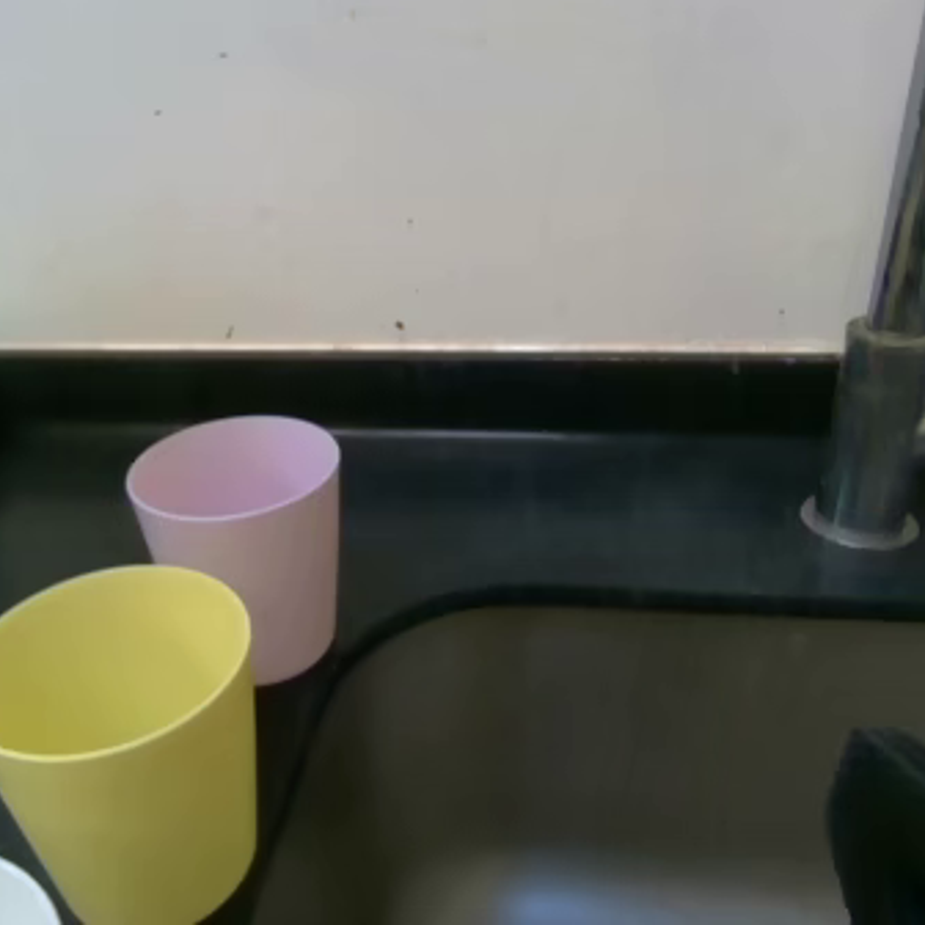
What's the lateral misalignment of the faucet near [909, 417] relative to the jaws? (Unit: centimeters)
20.4 cm to the right
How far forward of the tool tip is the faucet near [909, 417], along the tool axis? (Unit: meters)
0.259 m
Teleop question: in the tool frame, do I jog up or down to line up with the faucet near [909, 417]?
down
